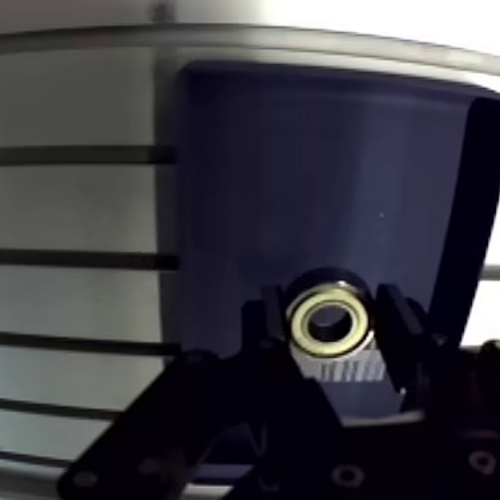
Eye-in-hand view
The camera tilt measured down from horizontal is 63°.
